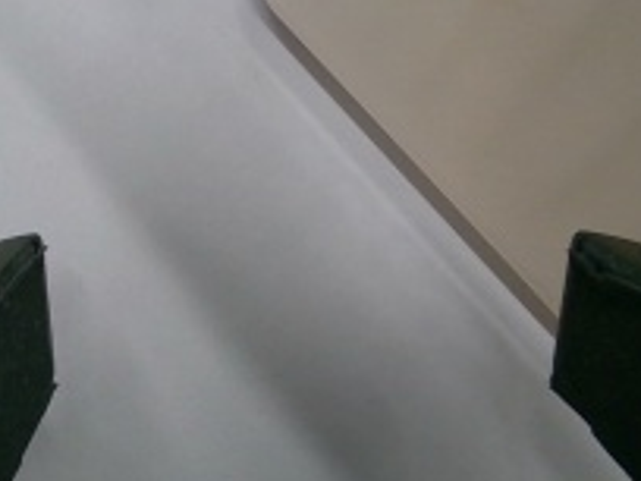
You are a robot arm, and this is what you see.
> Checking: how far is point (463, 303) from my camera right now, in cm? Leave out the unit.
15.3
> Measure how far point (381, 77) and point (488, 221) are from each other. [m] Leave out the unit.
0.038
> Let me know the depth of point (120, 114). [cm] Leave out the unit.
14.2
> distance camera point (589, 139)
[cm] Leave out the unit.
12.0
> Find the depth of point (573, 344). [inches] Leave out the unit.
3.9
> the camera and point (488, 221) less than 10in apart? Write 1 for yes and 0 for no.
1
